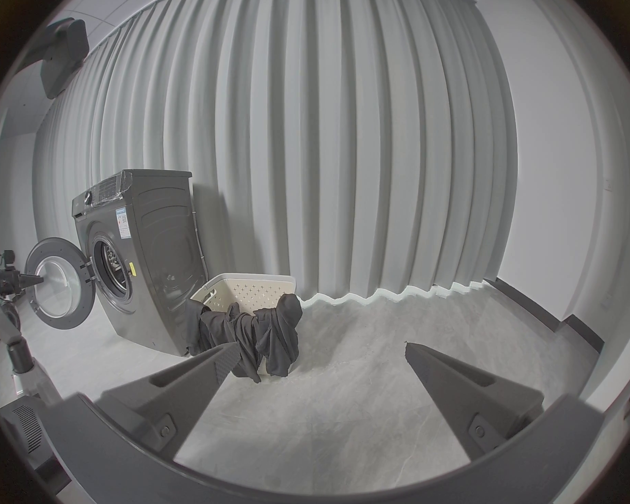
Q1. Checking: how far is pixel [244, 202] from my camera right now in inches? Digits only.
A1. 38.8

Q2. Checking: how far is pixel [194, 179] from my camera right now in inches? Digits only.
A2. 34.2

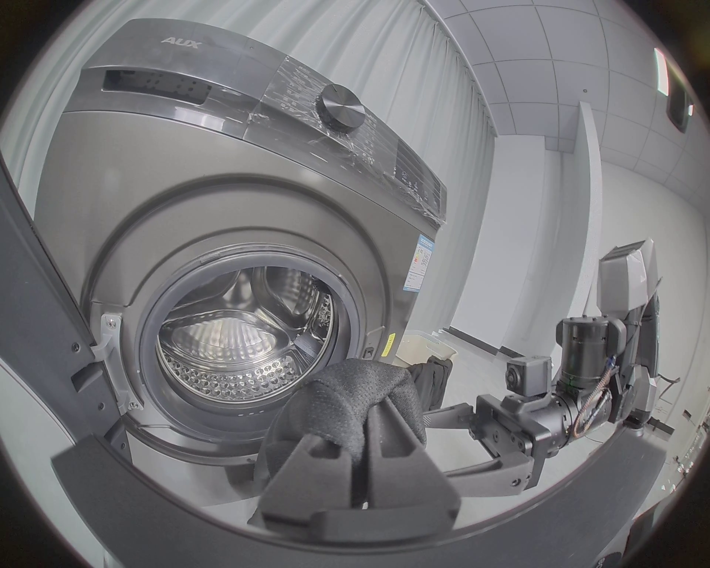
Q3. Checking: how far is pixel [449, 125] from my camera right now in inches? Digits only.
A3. 45.4

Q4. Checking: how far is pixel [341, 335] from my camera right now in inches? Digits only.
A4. 13.4

